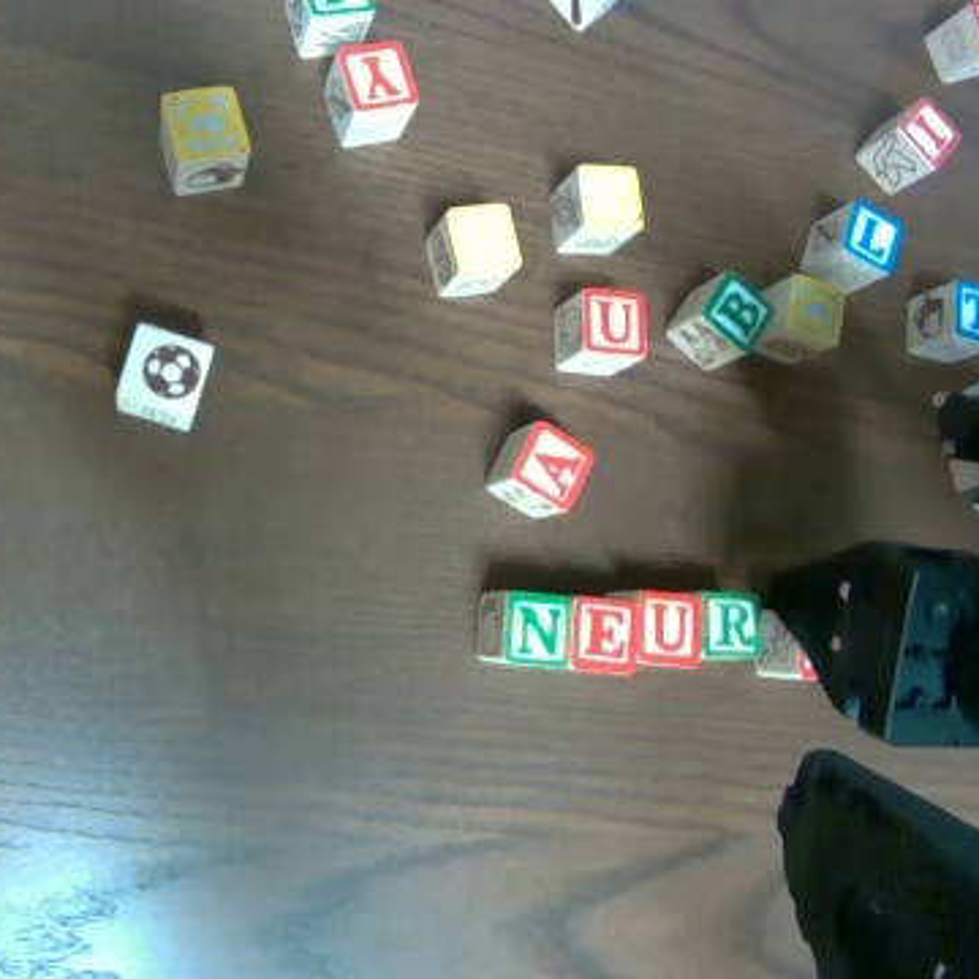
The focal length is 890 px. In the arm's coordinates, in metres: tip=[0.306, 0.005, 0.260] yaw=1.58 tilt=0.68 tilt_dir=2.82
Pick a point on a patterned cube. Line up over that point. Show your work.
Patterned cube: at (605, 314)
Where the gripper would land: (182, 691)
Gap right in the picture: about 0.172 m
Gap up in the picture: about 0.164 m
Picture right, in the arm's axes = (cos(yaw), sin(yaw)) = (cos(1.58), sin(1.58)) = (-0.009, 1.000)
Picture up, in the arm's axes = (-sin(yaw), cos(yaw)) = (-1.000, -0.009)
Move = gap right * picture right + gap up * picture up = 0.172 * (-0.009, 1.000) + 0.164 * (-1.000, -0.009) = (-0.166, 0.171) m
New position = tip + move = (0.306, 0.005) + (-0.166, 0.171) = (0.140, 0.176) m
Distance to move = sqrt((-0.166)^2 + 0.171^2) = 0.238 m
Lined up already (within 0.02 m)? 0.238 >= 0.02, so no
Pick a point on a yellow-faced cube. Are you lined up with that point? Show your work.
Yellow-faced cube: at (471, 243)
Where the gripper would land: (182, 691)
Gap right in the picture: about 0.109 m
Gap up in the picture: about 0.188 m
Picture right, in the arm's axes = (cos(yaw), sin(yaw)) = (cos(1.58), sin(1.58)) = (-0.009, 1.000)
Picture up, in the arm's axes = (-sin(yaw), cos(yaw)) = (-1.000, -0.009)
Move = gap right * picture right + gap up * picture up = 0.109 * (-0.009, 1.000) + 0.188 * (-1.000, -0.009) = (-0.189, 0.107) m
New position = tip + move = (0.306, 0.005) + (-0.189, 0.107) = (0.117, 0.112) m
Distance to move = sqrt((-0.189)^2 + 0.107^2) = 0.217 m
Lined up (within 0.02 m)? 0.217 >= 0.02, so no
